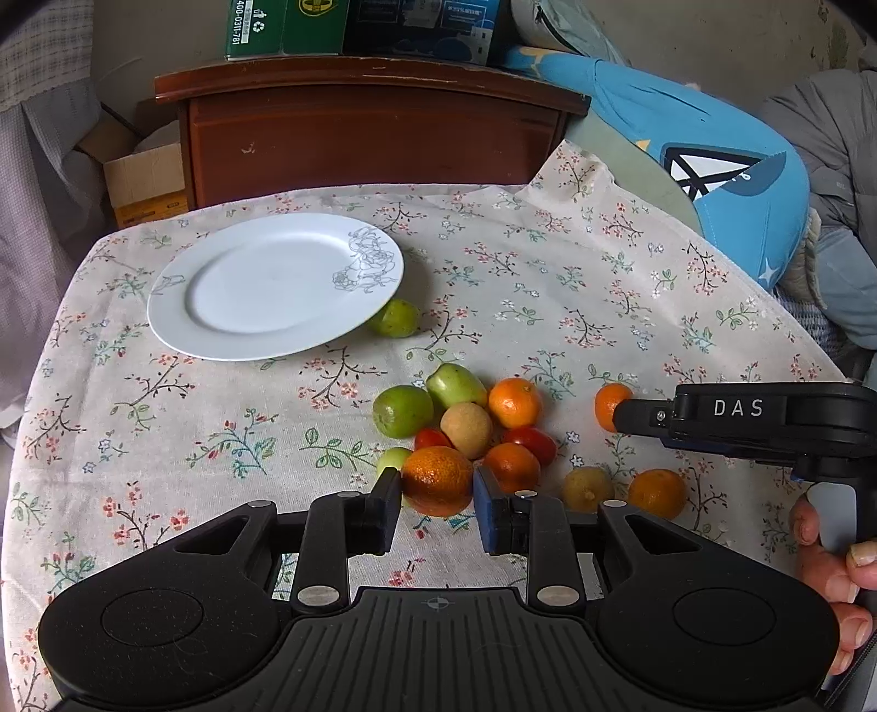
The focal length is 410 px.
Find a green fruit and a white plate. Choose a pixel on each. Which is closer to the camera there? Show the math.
Green fruit: pixel (403, 409), depth ≈ 21.7 cm
White plate: pixel (278, 285), depth ≈ 30.0 cm
Compare the depths: 21.7 < 30.0
Answer: green fruit
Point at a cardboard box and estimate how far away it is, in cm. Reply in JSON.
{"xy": [452, 30], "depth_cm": 46.5}
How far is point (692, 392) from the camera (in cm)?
14.2
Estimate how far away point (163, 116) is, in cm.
52.8
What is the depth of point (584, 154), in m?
0.43
